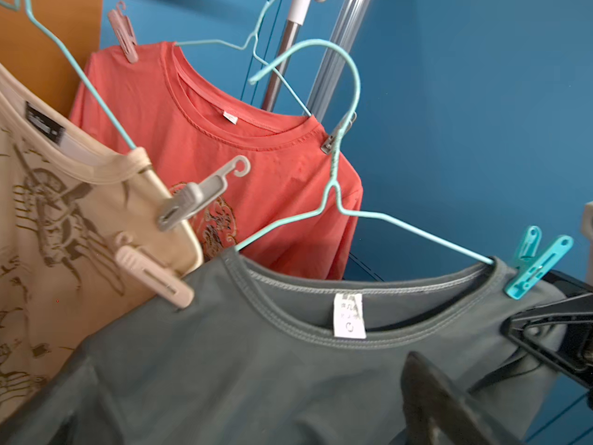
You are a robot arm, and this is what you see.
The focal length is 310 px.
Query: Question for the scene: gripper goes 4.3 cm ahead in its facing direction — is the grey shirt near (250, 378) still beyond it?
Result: Yes.
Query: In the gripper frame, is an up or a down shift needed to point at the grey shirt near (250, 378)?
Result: Down.
